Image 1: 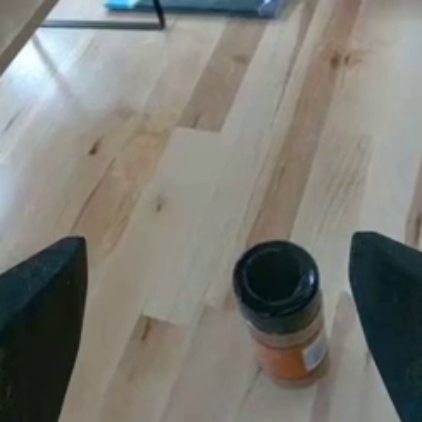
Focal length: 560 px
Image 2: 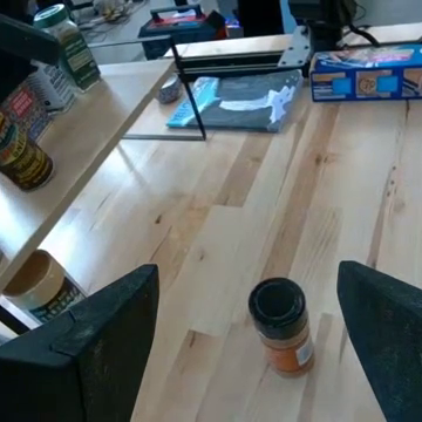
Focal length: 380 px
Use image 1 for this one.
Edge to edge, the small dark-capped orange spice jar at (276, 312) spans 41 mm.
